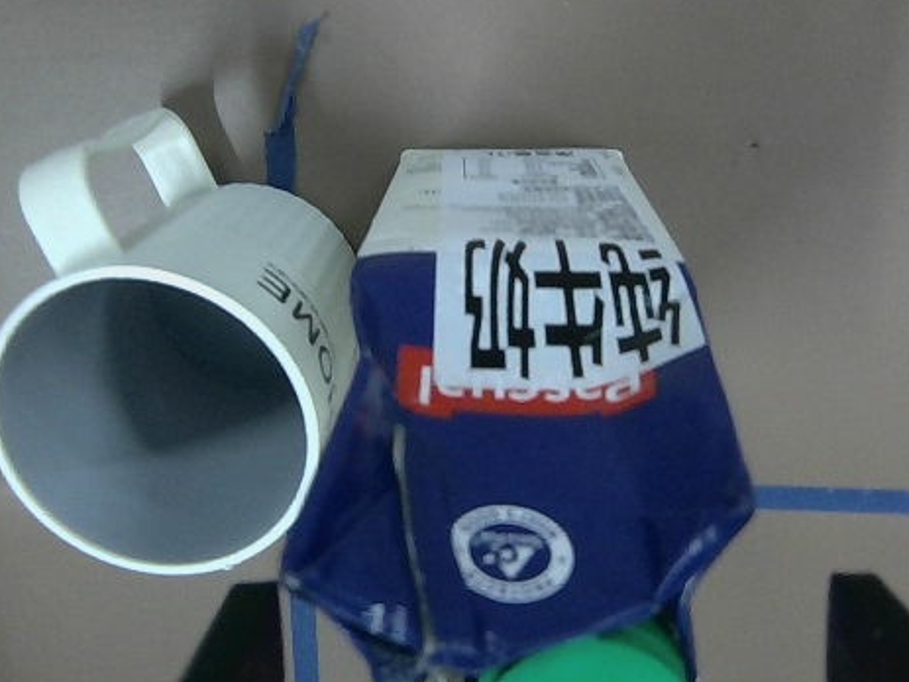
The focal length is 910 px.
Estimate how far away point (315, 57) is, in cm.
28.5
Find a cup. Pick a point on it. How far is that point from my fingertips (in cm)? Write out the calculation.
Where the fingertips would meet: at (548, 598), depth ≈ 16.0 cm
Cup: at (165, 386), depth ≈ 29.1 cm
Forward = object depth - fingertip depth = 29.1 - 16.0 = 13.1 cm
Right of the fingertips ≈ -11.2 cm
Down from the fingertips ≈ -2.0 cm
Total distance = sqrt(forward^2 + right^2 + down^2) = sqrt(13.1^2 + (-11.2)^2 + (-2.0)^2) = 17.4 cm
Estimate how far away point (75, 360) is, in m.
0.250
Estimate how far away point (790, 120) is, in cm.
28.8
